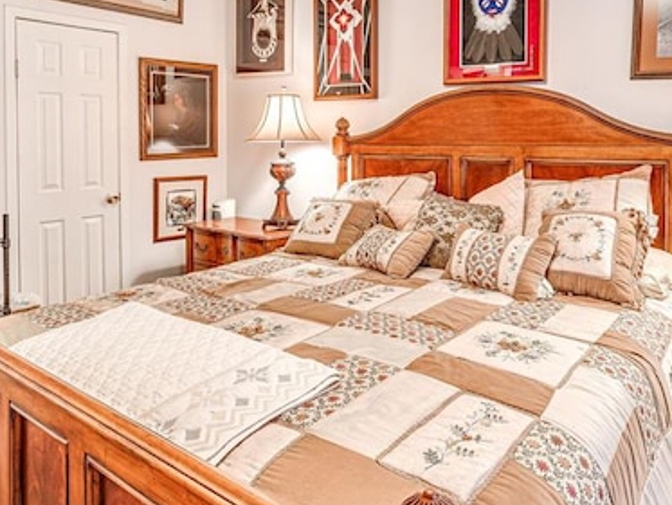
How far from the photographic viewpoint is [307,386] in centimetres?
144

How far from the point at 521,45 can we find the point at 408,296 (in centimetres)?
157

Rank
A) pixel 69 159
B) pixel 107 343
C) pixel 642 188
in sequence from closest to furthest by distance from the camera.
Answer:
pixel 107 343 < pixel 642 188 < pixel 69 159

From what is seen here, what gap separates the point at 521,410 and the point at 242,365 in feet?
2.12

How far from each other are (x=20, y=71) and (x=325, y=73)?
1.70 metres

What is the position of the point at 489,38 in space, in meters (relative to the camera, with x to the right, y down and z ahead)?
(0.80, -1.11, 3.17)

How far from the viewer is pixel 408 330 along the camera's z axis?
1909 mm

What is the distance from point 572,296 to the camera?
7.55 feet

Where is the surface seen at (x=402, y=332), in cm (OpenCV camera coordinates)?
(20, 23, 189)

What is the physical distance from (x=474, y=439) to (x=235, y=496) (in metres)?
0.54

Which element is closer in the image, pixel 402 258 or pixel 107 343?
pixel 107 343

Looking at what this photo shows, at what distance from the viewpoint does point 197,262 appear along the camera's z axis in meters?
3.96

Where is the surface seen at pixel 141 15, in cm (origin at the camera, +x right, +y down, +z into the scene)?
(-120, -146, 377)

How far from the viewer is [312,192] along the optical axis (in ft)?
13.1

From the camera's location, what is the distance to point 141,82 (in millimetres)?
3821

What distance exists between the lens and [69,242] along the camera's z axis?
366 cm

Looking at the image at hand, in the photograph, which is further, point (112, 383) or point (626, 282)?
point (626, 282)

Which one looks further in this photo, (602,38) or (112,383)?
(602,38)

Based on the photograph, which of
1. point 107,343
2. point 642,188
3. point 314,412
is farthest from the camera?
point 642,188

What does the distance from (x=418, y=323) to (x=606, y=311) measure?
671mm

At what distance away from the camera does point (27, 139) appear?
337cm

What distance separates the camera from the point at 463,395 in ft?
4.80

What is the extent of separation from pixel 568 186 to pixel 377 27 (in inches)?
60.0
